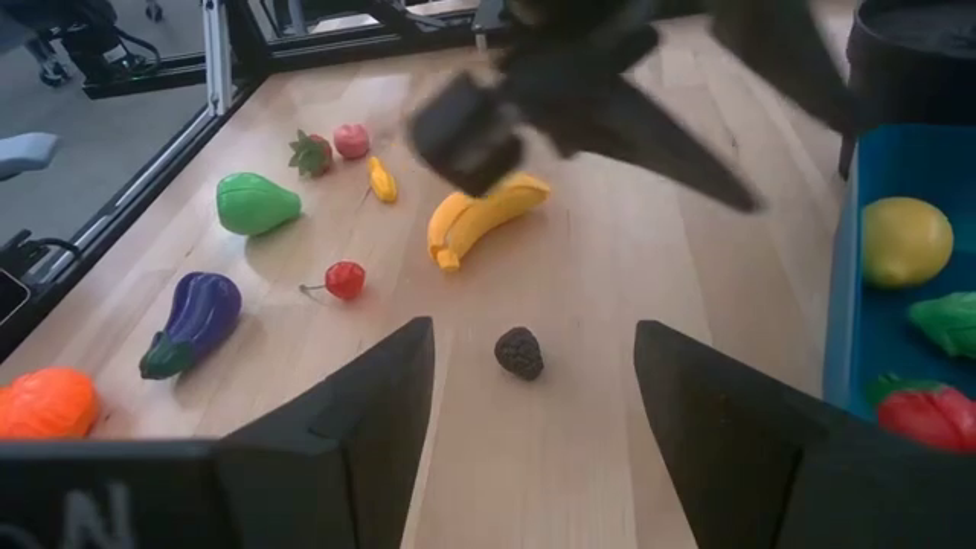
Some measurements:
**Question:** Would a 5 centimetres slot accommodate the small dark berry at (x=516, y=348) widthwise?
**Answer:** yep

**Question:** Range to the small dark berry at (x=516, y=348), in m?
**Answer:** It's roughly 0.257 metres from the lens.

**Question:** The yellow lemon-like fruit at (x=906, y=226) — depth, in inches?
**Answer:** Looks like 9.3 inches.

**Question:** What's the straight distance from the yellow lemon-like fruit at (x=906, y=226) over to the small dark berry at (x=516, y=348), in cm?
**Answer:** ~19.7 centimetres

